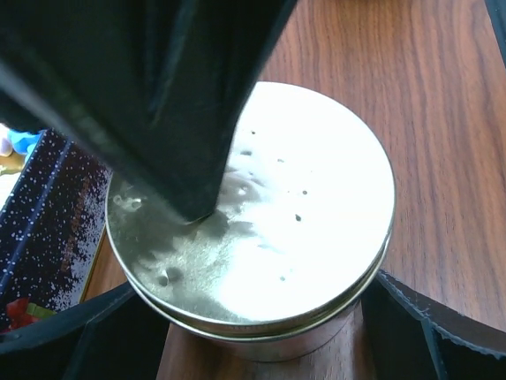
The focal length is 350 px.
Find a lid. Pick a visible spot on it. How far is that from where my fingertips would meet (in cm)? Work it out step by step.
Where the fingertips would meet: at (269, 271), depth: about 14.8 cm
Lid: at (298, 225), depth: about 9.1 cm
Ahead = object depth - fingertip depth = 9.1 - 14.8 = -5.7 cm
Right of the fingertips: about 1.1 cm
Down from the fingertips: about -2.2 cm
Straight-line distance = sqrt(ahead^2 + right^2 + down^2) = sqrt((-5.7)^2 + 1.1^2 + (-2.2)^2) = 6.2 cm
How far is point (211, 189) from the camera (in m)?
0.087
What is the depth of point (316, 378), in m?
0.136
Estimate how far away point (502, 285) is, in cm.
14.6
